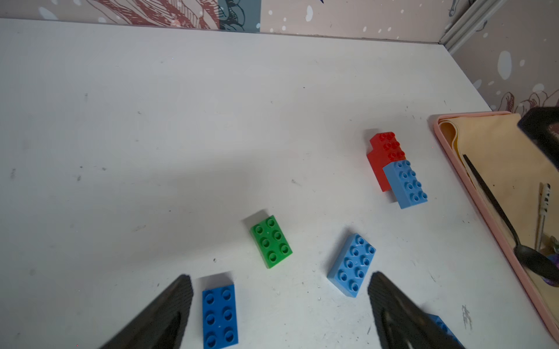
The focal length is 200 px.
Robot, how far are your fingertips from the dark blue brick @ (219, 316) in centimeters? 14.0
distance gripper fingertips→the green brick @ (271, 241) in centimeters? 13.6
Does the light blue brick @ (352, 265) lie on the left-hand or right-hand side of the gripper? right
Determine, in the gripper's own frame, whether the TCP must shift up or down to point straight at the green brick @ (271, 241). down
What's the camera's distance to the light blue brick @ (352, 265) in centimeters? 23.4
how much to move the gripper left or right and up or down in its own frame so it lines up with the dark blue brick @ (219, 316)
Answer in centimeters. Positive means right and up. (-5.7, -11.8)
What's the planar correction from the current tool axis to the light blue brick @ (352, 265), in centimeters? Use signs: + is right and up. (8.8, -11.2)
